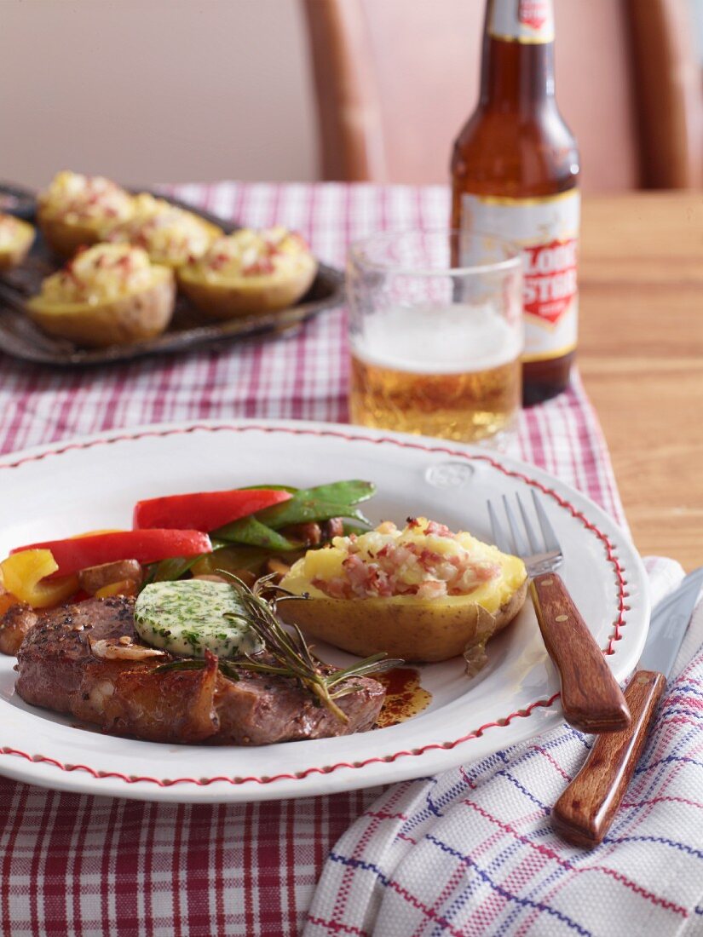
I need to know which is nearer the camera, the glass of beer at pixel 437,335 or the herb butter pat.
the herb butter pat

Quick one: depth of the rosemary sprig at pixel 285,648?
619 mm

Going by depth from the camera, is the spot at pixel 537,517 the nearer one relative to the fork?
no

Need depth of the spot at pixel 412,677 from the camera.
682 mm

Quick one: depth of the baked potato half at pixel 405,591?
677 mm

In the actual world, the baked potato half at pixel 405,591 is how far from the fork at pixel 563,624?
65 mm

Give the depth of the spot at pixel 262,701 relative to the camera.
604 mm

